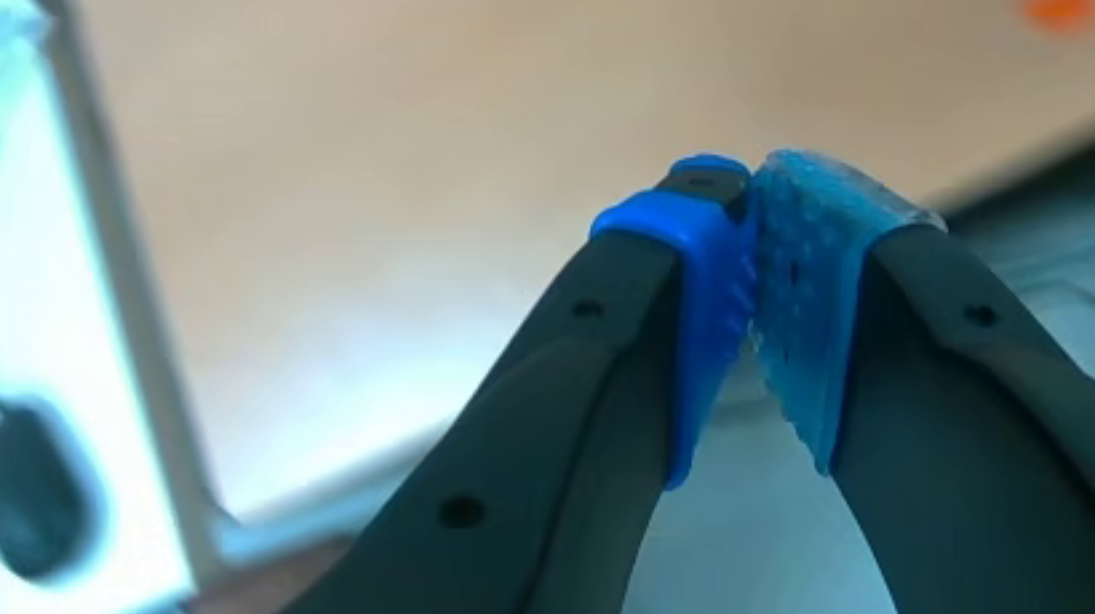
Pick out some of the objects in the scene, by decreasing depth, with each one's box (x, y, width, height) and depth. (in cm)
1. blue plastic object: [750, 149, 190, 326], 11.3 cm
2. blue plastic object: [590, 155, 166, 336], 11.3 cm

